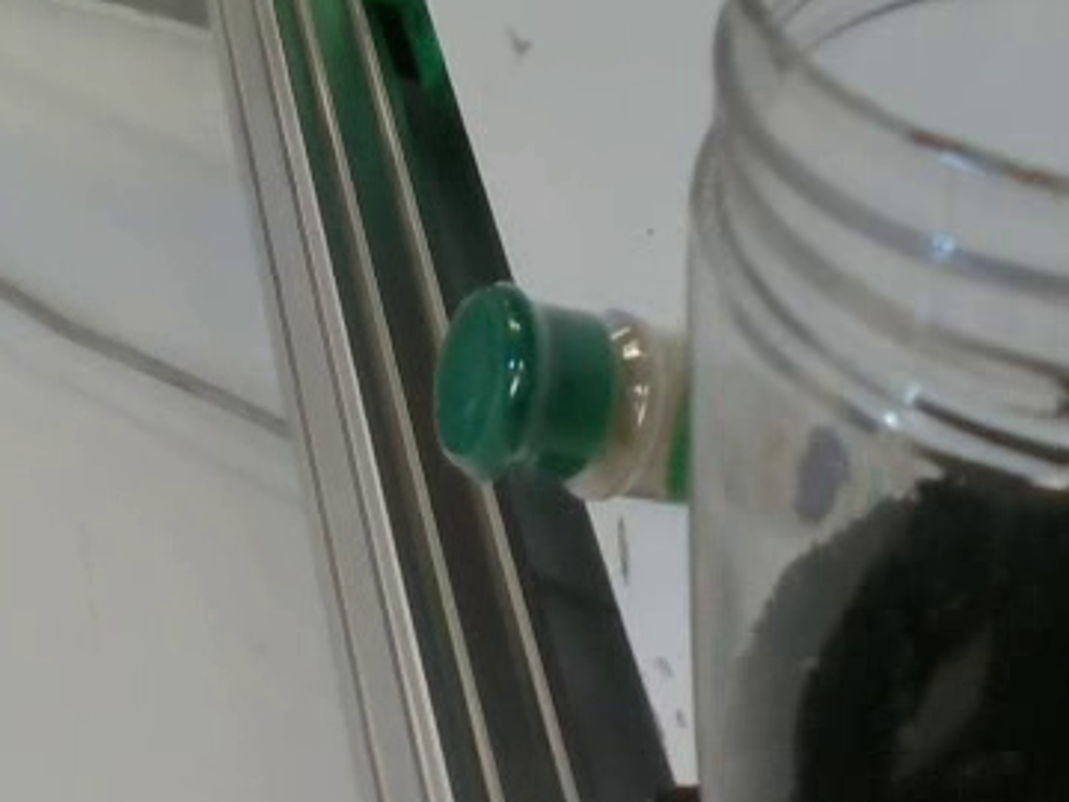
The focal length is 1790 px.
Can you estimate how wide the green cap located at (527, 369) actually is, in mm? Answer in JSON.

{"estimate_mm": 37}

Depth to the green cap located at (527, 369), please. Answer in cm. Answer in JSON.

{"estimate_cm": 33.7}

